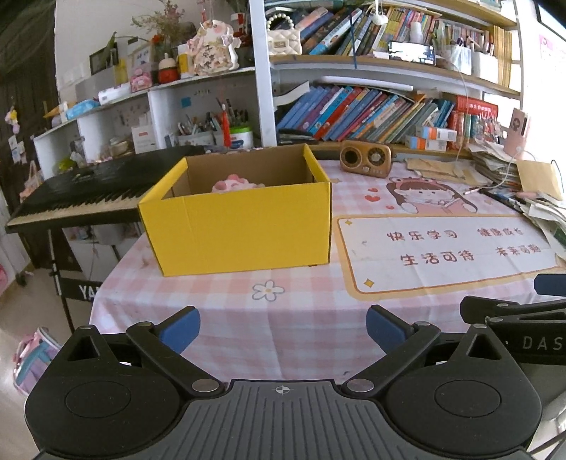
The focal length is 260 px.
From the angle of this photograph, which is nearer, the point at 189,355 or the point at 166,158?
the point at 189,355

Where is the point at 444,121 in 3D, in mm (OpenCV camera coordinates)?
(558, -429, 725)

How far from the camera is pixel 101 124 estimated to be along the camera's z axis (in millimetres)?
897

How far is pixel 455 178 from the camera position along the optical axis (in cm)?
60.9

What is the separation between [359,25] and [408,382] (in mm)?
917

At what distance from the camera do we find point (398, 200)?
51.2 cm

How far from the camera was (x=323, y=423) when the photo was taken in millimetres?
47

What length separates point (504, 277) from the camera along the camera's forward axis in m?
0.292

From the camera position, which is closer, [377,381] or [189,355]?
[377,381]

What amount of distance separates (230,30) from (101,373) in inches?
32.74

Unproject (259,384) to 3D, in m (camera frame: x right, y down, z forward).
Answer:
(-0.006, 0.035, 0.060)

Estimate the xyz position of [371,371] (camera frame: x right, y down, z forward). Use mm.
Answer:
(24, 35, 65)

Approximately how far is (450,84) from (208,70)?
86.4cm

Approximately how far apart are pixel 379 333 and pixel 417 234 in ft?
1.121

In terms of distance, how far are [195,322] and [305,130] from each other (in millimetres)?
795

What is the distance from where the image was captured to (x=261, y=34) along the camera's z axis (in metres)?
0.564

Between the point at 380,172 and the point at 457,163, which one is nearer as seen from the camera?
the point at 380,172

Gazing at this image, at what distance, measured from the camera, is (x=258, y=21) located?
540 mm

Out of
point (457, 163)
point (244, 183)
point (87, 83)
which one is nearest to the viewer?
point (244, 183)

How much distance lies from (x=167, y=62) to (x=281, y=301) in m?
0.842

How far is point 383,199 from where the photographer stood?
51.7cm

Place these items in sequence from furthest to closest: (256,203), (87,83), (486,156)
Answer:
(87,83)
(486,156)
(256,203)

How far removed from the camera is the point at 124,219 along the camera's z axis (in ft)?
1.873
